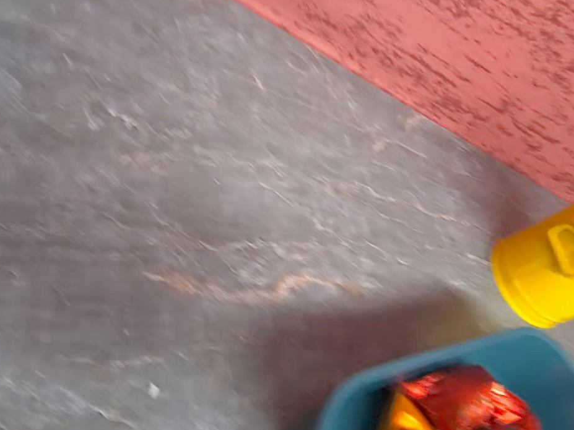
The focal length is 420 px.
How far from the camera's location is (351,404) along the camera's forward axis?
0.927 ft

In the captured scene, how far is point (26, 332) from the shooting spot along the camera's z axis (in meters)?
0.215

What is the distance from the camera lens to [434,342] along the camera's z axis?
0.352 m

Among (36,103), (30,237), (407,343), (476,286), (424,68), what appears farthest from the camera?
(424,68)

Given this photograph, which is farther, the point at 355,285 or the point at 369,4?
the point at 369,4

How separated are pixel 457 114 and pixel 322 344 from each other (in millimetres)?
362

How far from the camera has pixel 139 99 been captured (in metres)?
0.323

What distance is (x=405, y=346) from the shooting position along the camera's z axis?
33.5 centimetres

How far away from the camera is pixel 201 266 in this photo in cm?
28.2

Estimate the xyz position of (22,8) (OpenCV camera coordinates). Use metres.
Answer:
(-0.201, -0.146, 0.311)

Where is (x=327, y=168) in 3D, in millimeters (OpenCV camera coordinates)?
(35, -39, 388)

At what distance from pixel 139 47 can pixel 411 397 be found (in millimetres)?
329

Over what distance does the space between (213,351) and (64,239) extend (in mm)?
112

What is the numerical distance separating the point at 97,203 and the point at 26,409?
12.0 cm

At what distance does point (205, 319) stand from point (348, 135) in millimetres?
238

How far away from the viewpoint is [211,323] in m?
0.267

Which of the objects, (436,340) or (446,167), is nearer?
(436,340)

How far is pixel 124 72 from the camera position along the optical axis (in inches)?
12.93

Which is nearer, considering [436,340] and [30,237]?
[30,237]

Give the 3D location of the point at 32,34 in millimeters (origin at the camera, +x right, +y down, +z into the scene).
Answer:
(-189, -124, 304)

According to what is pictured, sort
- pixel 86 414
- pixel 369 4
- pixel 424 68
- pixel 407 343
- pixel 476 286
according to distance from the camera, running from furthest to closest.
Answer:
pixel 424 68, pixel 369 4, pixel 476 286, pixel 407 343, pixel 86 414

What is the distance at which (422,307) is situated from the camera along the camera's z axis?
364 mm
